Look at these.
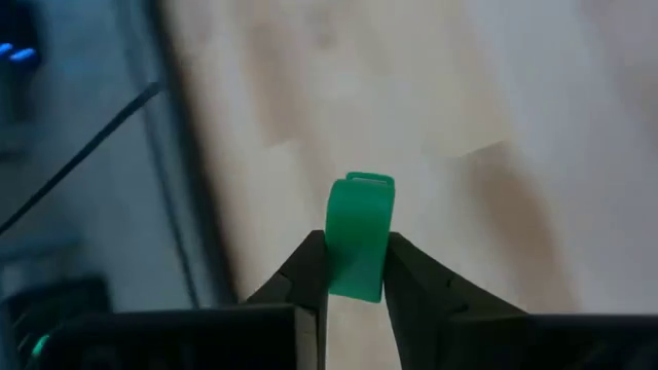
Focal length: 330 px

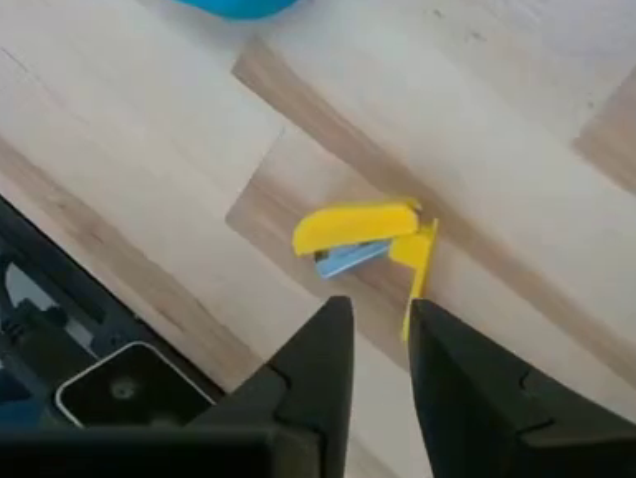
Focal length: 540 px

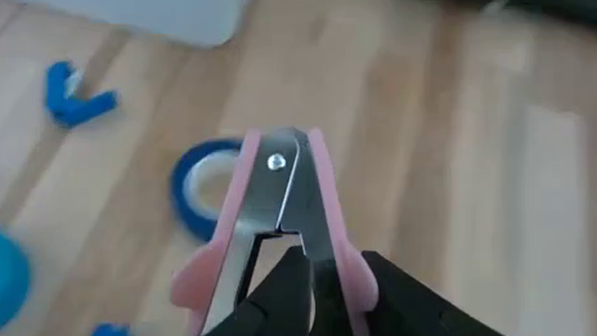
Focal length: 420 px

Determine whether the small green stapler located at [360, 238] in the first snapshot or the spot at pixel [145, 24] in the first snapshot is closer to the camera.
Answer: The small green stapler located at [360, 238] in the first snapshot.
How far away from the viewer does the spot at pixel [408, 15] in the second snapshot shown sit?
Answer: Around 6.2 inches.
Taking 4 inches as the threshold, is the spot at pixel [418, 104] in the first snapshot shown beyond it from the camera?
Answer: Yes.
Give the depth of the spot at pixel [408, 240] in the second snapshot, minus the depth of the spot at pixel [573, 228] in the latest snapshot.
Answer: -5.1 inches.
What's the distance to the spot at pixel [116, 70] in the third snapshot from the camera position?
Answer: Around 11.9 inches.
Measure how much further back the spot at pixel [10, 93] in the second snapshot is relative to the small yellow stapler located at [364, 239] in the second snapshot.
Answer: Around 2.0 inches.
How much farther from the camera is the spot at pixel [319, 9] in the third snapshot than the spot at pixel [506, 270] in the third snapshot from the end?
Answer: 7.4 inches.
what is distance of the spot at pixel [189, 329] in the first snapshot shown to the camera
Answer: Around 1.4 inches.
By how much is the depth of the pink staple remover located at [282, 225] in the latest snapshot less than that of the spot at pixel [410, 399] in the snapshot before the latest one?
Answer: 3.2 inches.
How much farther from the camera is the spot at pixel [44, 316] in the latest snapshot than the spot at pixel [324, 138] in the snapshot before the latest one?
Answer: 1.8 inches.
